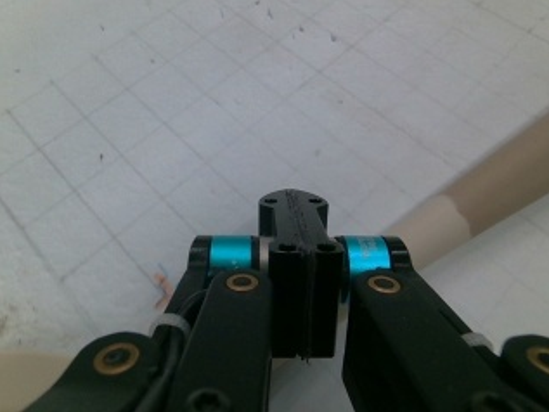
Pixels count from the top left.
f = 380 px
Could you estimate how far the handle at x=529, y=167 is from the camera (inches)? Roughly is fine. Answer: approximately 5 inches
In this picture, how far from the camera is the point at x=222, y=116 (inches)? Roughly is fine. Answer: approximately 5 inches
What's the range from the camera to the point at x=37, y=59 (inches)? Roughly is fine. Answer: approximately 6 inches
